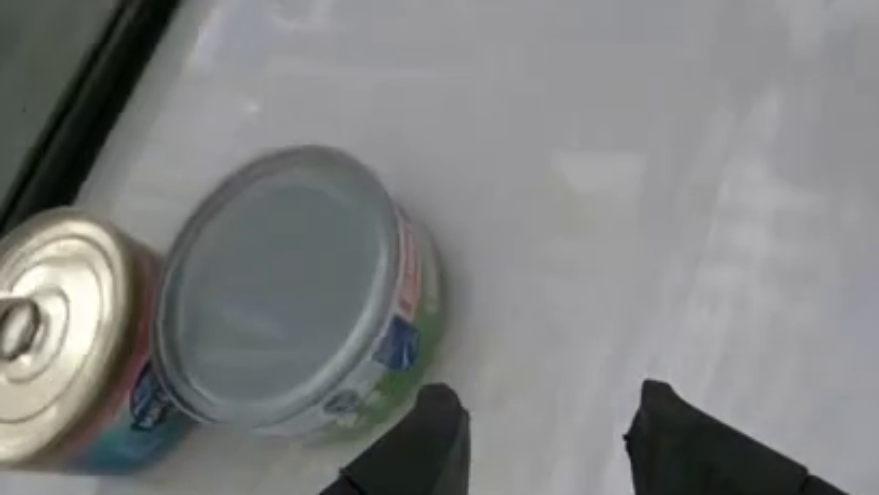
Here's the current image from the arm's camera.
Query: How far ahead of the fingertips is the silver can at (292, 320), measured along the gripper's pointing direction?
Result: 0.081 m
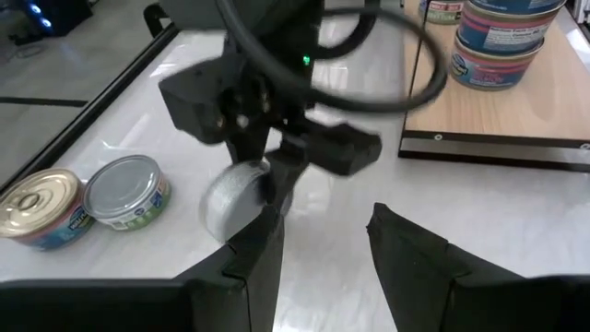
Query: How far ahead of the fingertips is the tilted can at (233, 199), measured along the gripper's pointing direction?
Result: 0.106 m
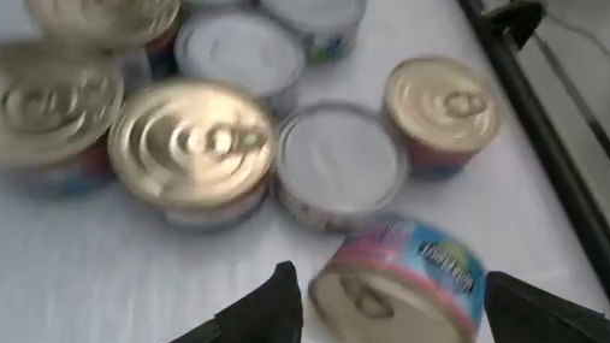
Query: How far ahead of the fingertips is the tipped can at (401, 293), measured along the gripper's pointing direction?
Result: 0.046 m
